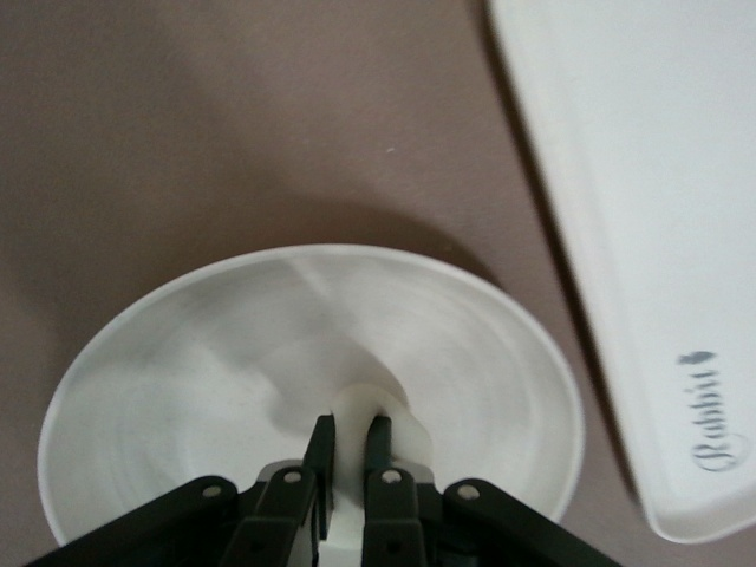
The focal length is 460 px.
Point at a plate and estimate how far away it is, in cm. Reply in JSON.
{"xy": [210, 378], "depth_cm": 17.1}
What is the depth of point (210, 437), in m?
0.18
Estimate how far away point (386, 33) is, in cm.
13.5
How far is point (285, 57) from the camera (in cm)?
13.4
